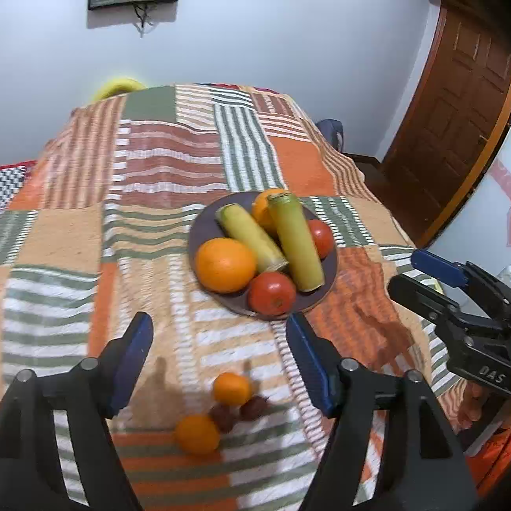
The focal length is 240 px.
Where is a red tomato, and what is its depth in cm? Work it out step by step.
Location: (271, 291)
Endpoints: (248, 293), (295, 293)
Size in pixels = 295 − 248 = 47 px
True size ≈ 4.7 cm
Depth = focal length × true size / size in pixels = 240 × 4.7 / 47 = 24.0 cm
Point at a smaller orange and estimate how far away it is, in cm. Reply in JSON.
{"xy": [232, 389], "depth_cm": 17.3}
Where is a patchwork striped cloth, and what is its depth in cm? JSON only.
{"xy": [85, 243], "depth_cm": 28.6}
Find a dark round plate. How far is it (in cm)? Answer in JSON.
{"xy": [205, 228], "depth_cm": 30.7}
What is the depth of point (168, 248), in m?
0.286
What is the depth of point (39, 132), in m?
0.885
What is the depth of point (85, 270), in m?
0.260
